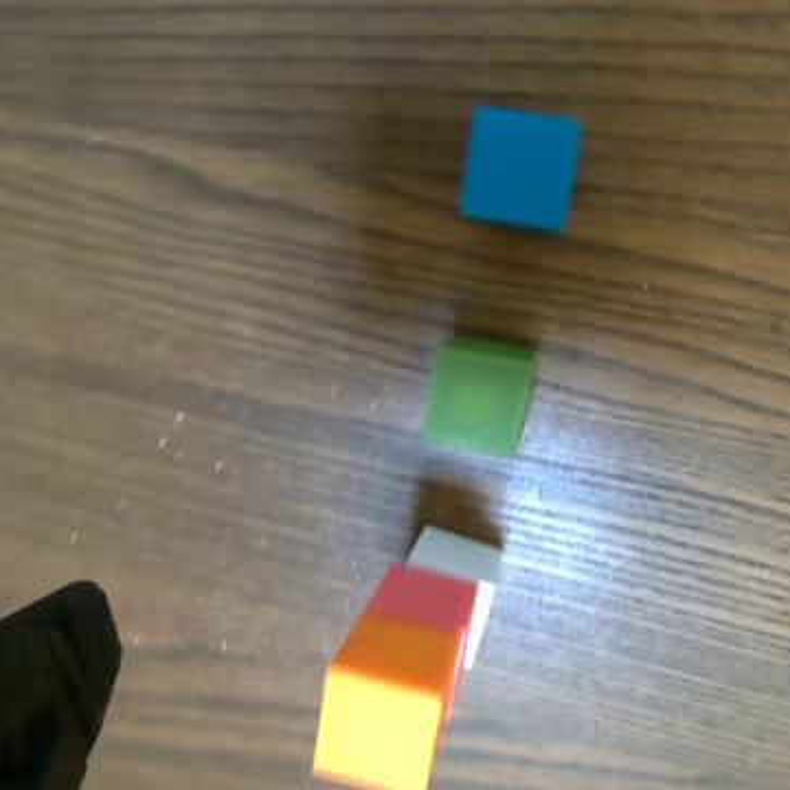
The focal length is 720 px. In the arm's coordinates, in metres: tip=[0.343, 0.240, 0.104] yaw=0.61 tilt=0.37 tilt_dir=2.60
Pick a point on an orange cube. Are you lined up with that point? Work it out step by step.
Orange cube: pixel (393, 670)
Spot straight below the gripper: (518, 445)
Offset right in the picture: about -0.021 m
Offset up in the picture: about -0.037 m
Picture right, in the arm's axes = (cos(yaw), sin(yaw)) = (cos(0.61), sin(0.61)) = (0.820, 0.573)
Picture up, in the arm's axes = (-sin(yaw), cos(yaw)) = (-0.573, 0.820)
Move = offset right * picture right + offset up * picture up = -0.021 * (0.820, 0.573) + (-0.037) * (-0.573, 0.820) = (0.004, -0.042) m
New position = tip + move = (0.343, 0.240) + (0.004, -0.042) = (0.347, 0.198) m
Distance to move = sqrt(0.004^2 + (-0.042)^2) = 0.042 m
Lined up (within 0.02 m)? 0.042 >= 0.02, so no
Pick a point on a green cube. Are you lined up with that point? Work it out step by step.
Green cube: pixel (486, 371)
Spot straight below the gripper: (518, 445)
Offset right in the picture: about -0.008 m
Offset up in the picture: about 0.025 m
Picture right, in the arm's axes = (cos(yaw), sin(yaw)) = (cos(0.61), sin(0.61)) = (0.820, 0.573)
Picture up, in the arm's axes = (-sin(yaw), cos(yaw)) = (-0.573, 0.820)
Move = offset right * picture right + offset up * picture up = -0.008 * (0.820, 0.573) + 0.025 * (-0.573, 0.820) = (-0.021, 0.016) m
New position = tip + move = (0.343, 0.240) + (-0.021, 0.016) = (0.322, 0.256) m
Distance to move = sqrt((-0.021)^2 + 0.016^2) = 0.026 m
Lined up (within 0.02 m)? 0.026 >= 0.02, so no
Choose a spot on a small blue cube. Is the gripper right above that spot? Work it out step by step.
Small blue cube: pixel (525, 143)
Spot straight below the gripper: (518, 445)
Offset right in the picture: about 0.000 m
Offset up in the picture: about 0.082 m
Picture right, in the arm's axes = (cos(yaw), sin(yaw)) = (cos(0.61), sin(0.61)) = (0.820, 0.573)
Picture up, in the arm's axes = (-sin(yaw), cos(yaw)) = (-0.573, 0.820)
Move = offset right * picture right + offset up * picture up = 0.000 * (0.820, 0.573) + 0.082 * (-0.573, 0.820) = (-0.047, 0.067) m
New position = tip + move = (0.343, 0.240) + (-0.047, 0.067) = (0.296, 0.307) m
Distance to move = sqrt((-0.047)^2 + 0.067^2) = 0.082 m
Lined up (within 0.02 m)? 0.082 >= 0.02, so no
